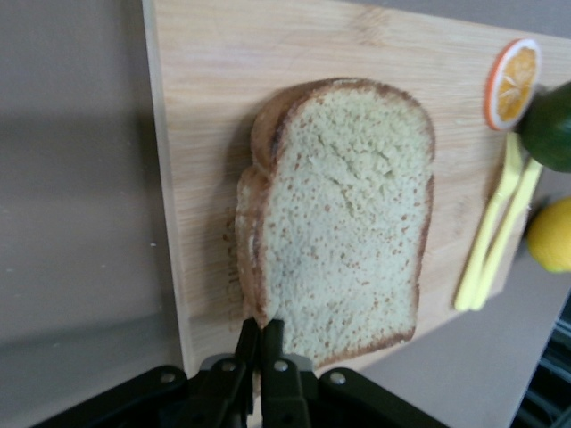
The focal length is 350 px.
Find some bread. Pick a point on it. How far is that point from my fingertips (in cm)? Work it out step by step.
Where the fingertips would meet: at (264, 341), depth ≈ 16.4 cm
Bread: at (334, 211), depth ≈ 14.6 cm
Ahead = object depth − fingertip depth = 14.6 − 16.4 = -1.8 cm
Right of the fingertips ≈ 3.0 cm
Down from the fingertips ≈ -6.1 cm
Total distance = √(ahead² + right² + down²) = √((-1.8)² + 3.0² + (-6.1)²) = 7.0 cm
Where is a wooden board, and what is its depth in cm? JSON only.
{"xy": [223, 55], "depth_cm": 13.0}
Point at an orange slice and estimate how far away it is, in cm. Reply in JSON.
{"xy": [514, 76], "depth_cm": 22.8}
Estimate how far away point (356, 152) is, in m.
0.143
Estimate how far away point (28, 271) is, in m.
0.132
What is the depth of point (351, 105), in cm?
13.6
